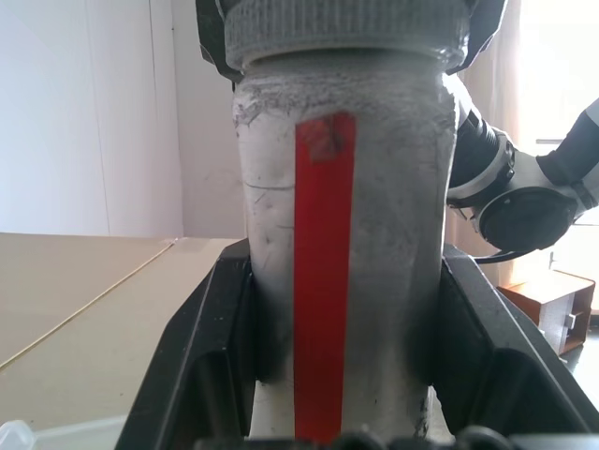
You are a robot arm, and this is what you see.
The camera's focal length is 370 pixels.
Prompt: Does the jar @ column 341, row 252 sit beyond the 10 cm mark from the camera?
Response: No

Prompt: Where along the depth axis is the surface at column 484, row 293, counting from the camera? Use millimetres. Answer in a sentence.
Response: Seen from the camera, the surface at column 484, row 293 lies at a depth of 66 mm.

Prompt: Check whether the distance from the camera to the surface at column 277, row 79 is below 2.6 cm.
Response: No

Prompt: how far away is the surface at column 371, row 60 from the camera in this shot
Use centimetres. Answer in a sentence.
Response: From where the picture was taken, the surface at column 371, row 60 is about 5.8 cm away.

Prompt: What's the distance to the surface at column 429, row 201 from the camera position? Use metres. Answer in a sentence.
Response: The surface at column 429, row 201 lies at roughly 0.065 m from the camera.

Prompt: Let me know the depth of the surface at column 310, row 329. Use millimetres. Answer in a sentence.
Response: From the viewpoint of this photo, the surface at column 310, row 329 is 67 mm away.

